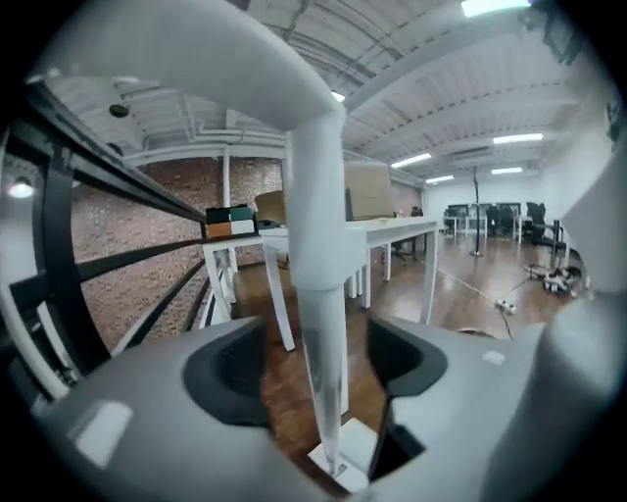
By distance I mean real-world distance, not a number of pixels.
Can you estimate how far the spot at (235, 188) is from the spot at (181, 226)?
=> 1.22 m
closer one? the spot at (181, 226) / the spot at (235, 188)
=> The spot at (181, 226)
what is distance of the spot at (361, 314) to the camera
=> 1.10 m
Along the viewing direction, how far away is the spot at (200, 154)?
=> 2.09 m
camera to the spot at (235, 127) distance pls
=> 2.09 m
